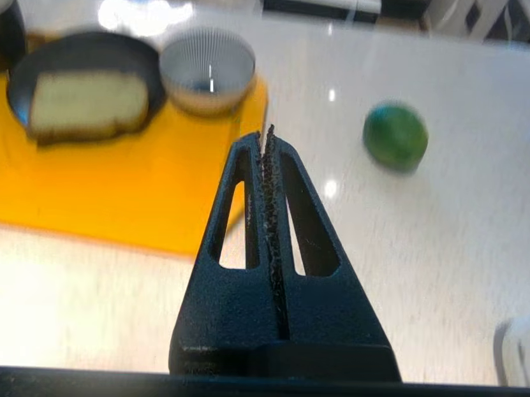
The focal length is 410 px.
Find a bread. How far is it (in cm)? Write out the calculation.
Pixel: (90, 104)
Edges: (30, 108), (148, 101)
Apparent span = √((148 − 30)² + (108 − 101)²) = 118 px
Actual span ≈ 13.3 cm
Distance from the camera = focal length × actual span ÷ apparent span = 410 × 13.3 ÷ 118 = 46.2 cm
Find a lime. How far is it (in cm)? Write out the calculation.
Pixel: (396, 137)
Edges: (365, 123), (425, 149)
Apparent span = √((425 − 365)² + (149 − 123)²) = 65 px
Actual span ≈ 7.2 cm
Distance from the camera = focal length × actual span ÷ apparent span = 410 × 7.2 ÷ 65 = 45.4 cm
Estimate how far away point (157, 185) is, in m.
0.457
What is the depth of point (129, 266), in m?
0.401
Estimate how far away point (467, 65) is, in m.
0.604
